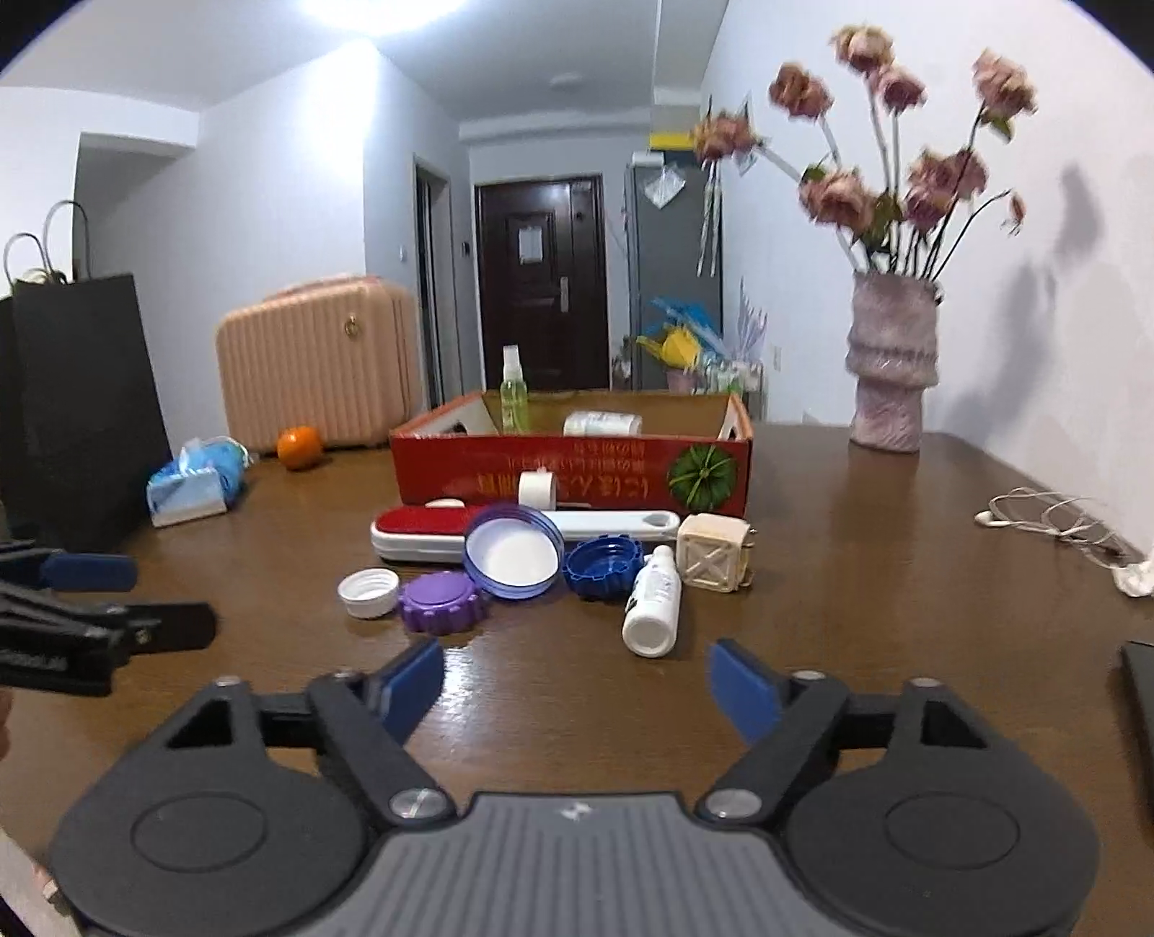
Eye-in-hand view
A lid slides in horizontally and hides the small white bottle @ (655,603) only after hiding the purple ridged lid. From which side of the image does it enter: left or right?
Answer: Left
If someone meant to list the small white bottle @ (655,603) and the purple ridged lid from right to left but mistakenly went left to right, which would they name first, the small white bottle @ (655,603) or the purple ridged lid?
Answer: The purple ridged lid
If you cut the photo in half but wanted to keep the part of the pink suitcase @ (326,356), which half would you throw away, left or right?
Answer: Right
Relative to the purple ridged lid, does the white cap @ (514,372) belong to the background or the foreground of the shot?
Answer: The background
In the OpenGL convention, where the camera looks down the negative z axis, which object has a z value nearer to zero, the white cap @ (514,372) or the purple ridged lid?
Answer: The purple ridged lid
